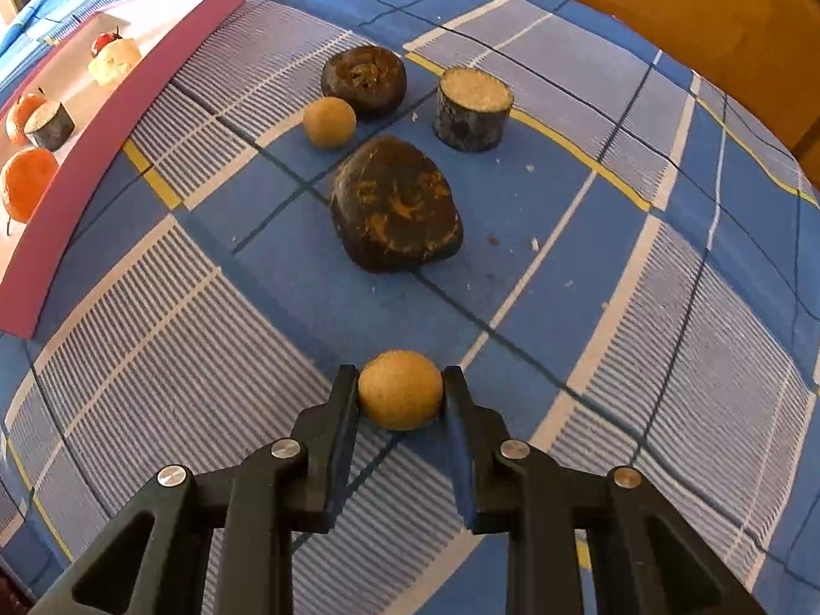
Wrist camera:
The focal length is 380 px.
Against the dark round fruit at (x=367, y=77), is the small yellow round fruit at (x=401, y=389) farther from or nearer to the camera? Reply farther or closer. Answer: closer
Judging by the image, which way, down or up, should the small yellow round fruit at (x=401, y=389) go to reach the dark round fruit at (x=367, y=77)? Answer: up
Is the small yellow round fruit at (x=401, y=389) narrow enough to fit between fingers with a 50 millimetres opening? Yes or no? Answer: Yes.
